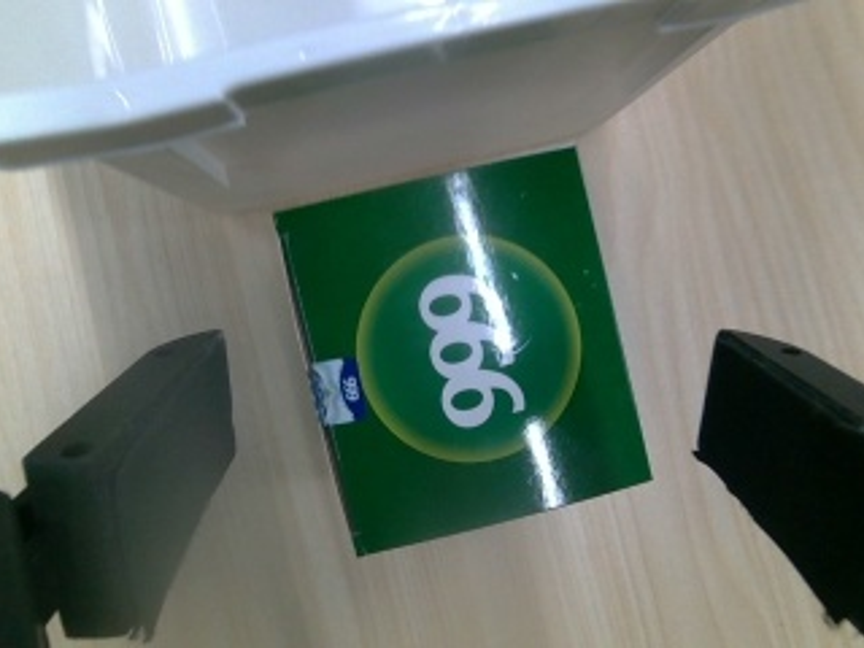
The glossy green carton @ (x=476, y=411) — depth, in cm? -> approximately 13.9 cm
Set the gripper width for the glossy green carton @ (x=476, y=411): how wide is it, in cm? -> approximately 7.2 cm
